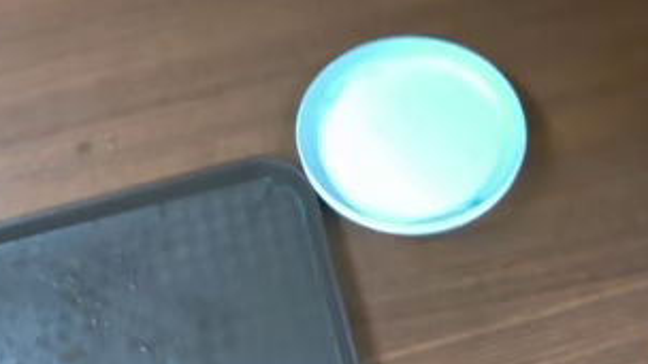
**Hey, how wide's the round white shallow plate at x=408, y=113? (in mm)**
Close to 187 mm.

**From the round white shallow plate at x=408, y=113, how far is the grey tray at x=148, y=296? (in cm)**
Approximately 26.0 cm.

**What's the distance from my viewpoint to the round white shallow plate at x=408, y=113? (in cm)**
Roughly 59.8 cm.

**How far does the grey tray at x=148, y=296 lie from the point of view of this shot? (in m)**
About 0.535 m.

